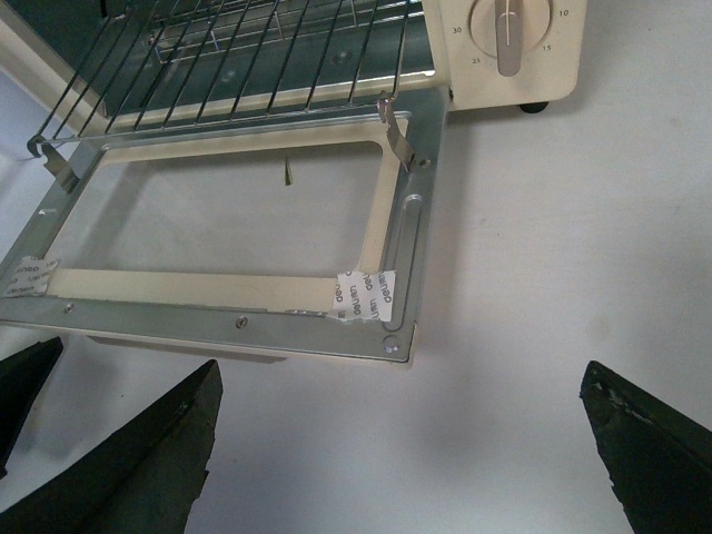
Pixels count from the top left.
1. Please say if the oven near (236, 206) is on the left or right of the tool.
left
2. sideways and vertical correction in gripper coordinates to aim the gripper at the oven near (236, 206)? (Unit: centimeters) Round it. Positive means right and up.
[-9, -5]
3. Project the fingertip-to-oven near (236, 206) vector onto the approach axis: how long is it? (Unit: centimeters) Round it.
22
